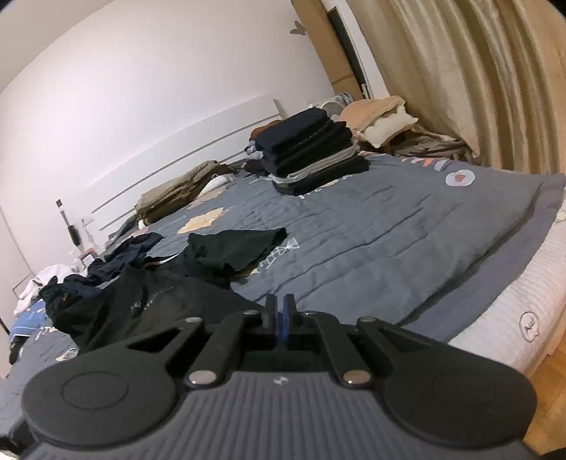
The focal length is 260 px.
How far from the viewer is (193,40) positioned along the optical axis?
1.603 meters

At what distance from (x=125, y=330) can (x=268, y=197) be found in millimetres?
664

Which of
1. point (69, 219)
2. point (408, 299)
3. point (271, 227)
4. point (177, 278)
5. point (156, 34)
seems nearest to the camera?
point (408, 299)

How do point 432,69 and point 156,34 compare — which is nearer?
point 432,69

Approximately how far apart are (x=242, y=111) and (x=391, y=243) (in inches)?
71.98

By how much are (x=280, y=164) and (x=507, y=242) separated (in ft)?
2.081

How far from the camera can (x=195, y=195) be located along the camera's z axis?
1.654 meters

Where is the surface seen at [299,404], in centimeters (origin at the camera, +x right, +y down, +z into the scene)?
(0.4, 3.5, 4.8)

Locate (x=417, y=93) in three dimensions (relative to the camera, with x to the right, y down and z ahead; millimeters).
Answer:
(787, -827, 1196)

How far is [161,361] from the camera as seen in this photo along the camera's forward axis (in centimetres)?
6.2

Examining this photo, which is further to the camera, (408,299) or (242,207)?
(242,207)

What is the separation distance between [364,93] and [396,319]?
1.947m

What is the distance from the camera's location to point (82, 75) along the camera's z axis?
143.9 cm

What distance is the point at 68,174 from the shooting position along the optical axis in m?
1.696

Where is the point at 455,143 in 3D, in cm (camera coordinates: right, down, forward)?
(89.2, -48.3, 106.7)

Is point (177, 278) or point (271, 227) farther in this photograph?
point (271, 227)

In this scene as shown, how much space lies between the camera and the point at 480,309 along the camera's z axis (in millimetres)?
222

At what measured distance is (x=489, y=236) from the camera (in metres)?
0.276

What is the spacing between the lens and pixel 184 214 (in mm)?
1367

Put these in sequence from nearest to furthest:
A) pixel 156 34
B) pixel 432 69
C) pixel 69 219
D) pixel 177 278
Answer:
pixel 177 278
pixel 432 69
pixel 156 34
pixel 69 219

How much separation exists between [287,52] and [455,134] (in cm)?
149.0

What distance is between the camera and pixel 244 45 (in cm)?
171.0

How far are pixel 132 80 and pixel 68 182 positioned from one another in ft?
3.361
